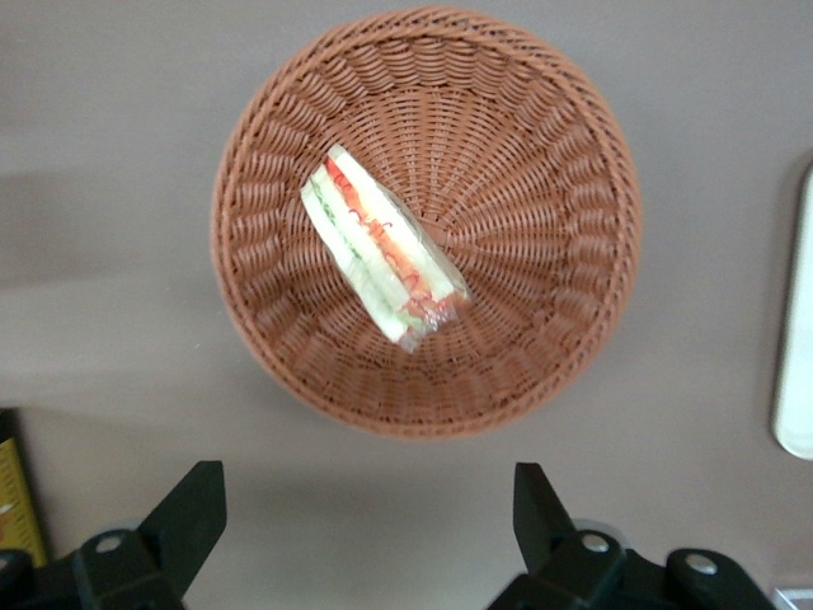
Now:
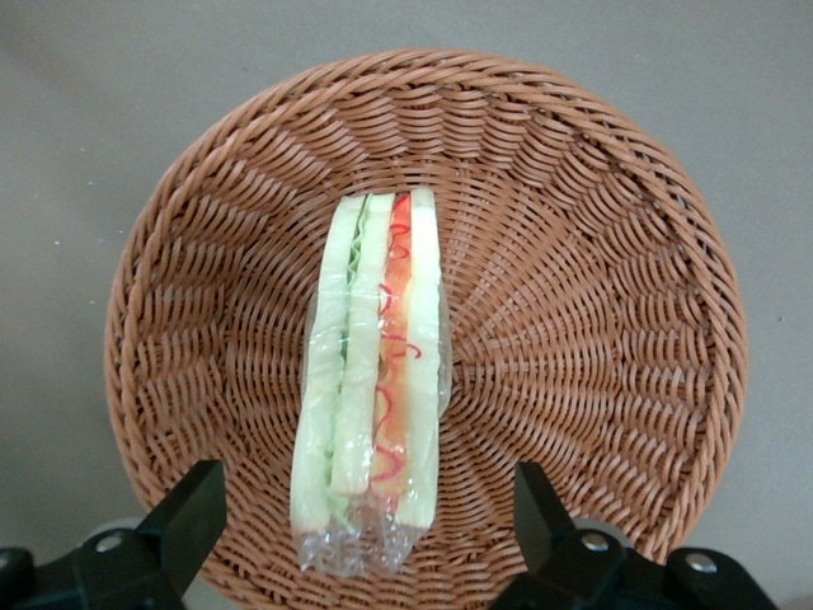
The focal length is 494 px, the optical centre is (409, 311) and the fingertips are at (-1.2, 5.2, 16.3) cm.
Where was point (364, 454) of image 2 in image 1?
[398, 286]
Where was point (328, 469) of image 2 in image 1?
[388, 305]
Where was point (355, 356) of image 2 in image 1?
[363, 252]
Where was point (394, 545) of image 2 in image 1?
[441, 311]
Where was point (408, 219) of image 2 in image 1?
[338, 169]
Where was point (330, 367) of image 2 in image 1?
[356, 266]
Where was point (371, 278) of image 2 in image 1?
[343, 212]
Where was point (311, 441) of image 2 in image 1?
[372, 302]
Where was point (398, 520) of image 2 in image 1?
[435, 298]
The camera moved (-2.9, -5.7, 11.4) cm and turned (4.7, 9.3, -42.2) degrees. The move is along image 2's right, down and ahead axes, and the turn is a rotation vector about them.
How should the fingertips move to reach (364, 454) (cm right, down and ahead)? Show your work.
Match in image 1: (398, 286)
Lens distortion: small
With the camera's turn undone = (398, 286) rotated by (-4.7, -9.3, 42.2) degrees = (330, 294)
Parallax in y = 294 - 454 = -160 px
Pixels from centre = 294 - 311 = -17 px
Depth = (focal length * move down - pixels from centre * move ahead) / parallax = (494 * (-5.7) - (-17) * 11.4) / (-160) = (-2815.8 - (-193.8)) / (-160) = -2622 / (-160) = 16.4 cm
Right of the camera = (x - centre x) * depth / focal length = (364 - 409) * 16.4 / 494 = -1.5 cm
Down from the camera = (y - centre y) * depth / focal length = (454 - 311) * 16.4 / 494 = 4.7 cm
From the fingertips = (right, down, depth) - fingertips = (-1.5, 4.7, 16.4) - (-1.2, 5.2, 16.3) = (-0.3, -0.5, 0.1) cm
Would the fingertips close on that exact spot? yes
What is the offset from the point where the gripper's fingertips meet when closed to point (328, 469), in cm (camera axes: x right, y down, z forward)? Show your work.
Match in image 1: (388, 305)
Lens distortion: small
With the camera's turn undone = (388, 305) rotated by (-4.7, -9.3, 42.2) degrees = (309, 301)
Parallax in y = 301 - 469 = -168 px
Pixels from centre = 301 - 311 = -10 px
Depth = (focal length * move down - pixels from centre * move ahead) / parallax = (494 * (-5.7) - (-10) * 11.4) / (-168) = (-2815.8 - (-114)) / (-168) = -2701.8 / (-168) = 16.1 cm
Right of the camera = (x - centre x) * depth / focal length = (328 - 409) * 16.1 / 494 = -2.6 cm
Down from the camera = (y - centre y) * depth / focal length = (469 - 311) * 16.1 / 494 = 5.1 cm
From the fingertips = (right, down, depth) - fingertips = (-2.6, 5.1, 16.1) - (-1.2, 5.2, 16.3) = (-1.4, -0.1, -0.2) cm
Would the fingertips close on that exact spot? yes
